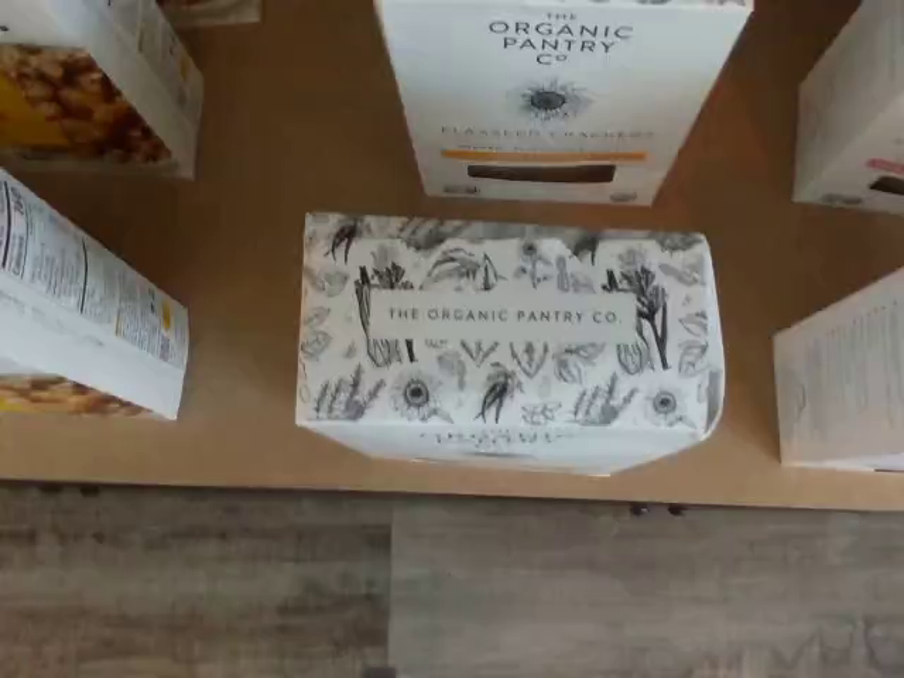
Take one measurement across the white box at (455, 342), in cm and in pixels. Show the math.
Real size ≈ 12.2 cm
Edge pixels: (302, 333), (723, 359)
Apparent size = √((723 − 302)² + (359 − 333)²) = 422 px
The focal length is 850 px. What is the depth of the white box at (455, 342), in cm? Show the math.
Depth = focal length × real size ÷ apparent size = 850 × 12.2 ÷ 422 = 24.6 cm
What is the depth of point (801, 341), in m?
0.39
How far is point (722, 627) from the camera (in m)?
0.47
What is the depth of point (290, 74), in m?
0.46
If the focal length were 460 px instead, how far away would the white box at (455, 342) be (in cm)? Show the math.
Depth = focal length × real size ÷ apparent size = 460 × 12.2 ÷ 422 = 13.3 cm
